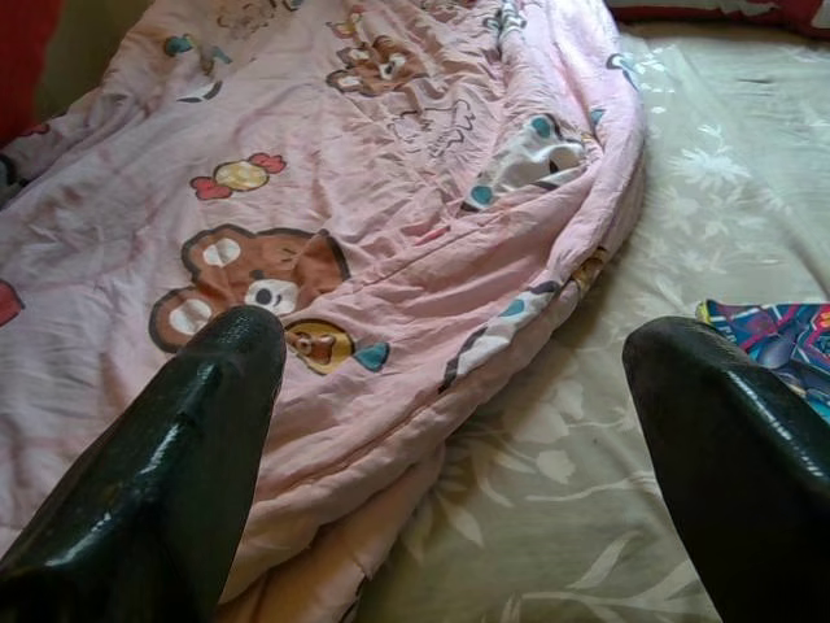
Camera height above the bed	395 mm.
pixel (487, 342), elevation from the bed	61 mm.
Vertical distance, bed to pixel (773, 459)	338 mm.
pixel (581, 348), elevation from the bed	0 mm.
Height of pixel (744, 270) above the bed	0 mm.
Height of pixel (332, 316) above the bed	46 mm.
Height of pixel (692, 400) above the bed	327 mm.
